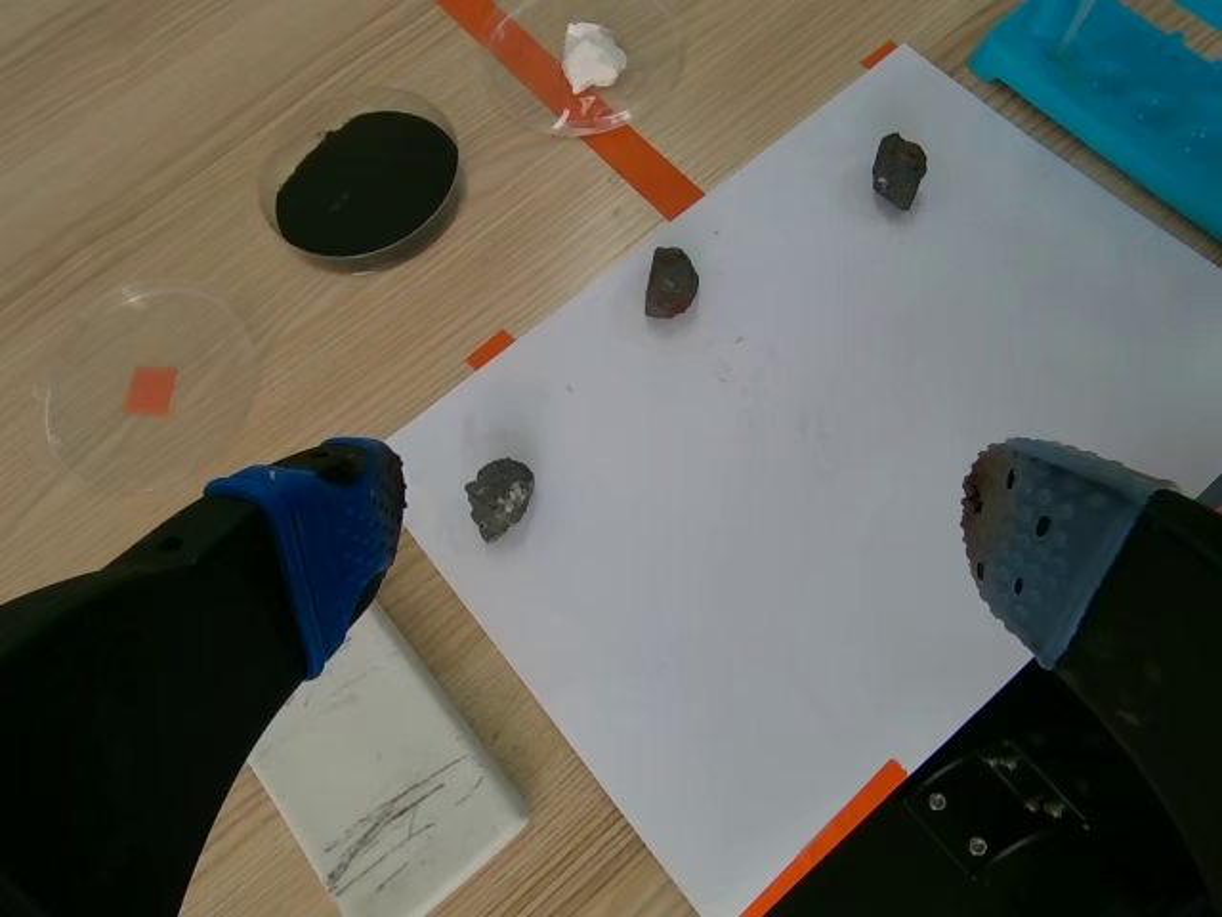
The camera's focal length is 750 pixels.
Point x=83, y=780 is 19.9 centimetres above the table.
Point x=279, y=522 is 18.2 centimetres above the table.
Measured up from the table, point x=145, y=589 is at 19.8 centimetres.
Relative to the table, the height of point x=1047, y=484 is 16.8 centimetres.
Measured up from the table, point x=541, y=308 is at 0.0 centimetres.
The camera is 26.3 centimetres above the table.
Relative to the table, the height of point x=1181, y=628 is 18.0 centimetres.
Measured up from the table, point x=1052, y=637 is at 16.1 centimetres.
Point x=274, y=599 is 17.8 centimetres above the table.
